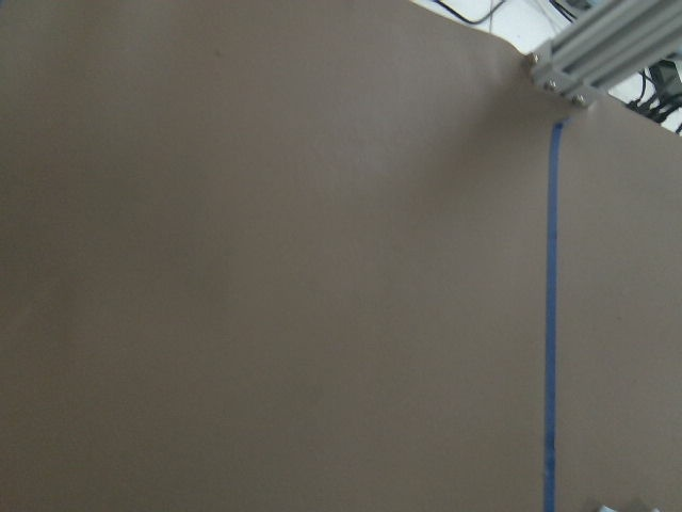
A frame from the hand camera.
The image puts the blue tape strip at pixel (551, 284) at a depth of 37.3 cm.
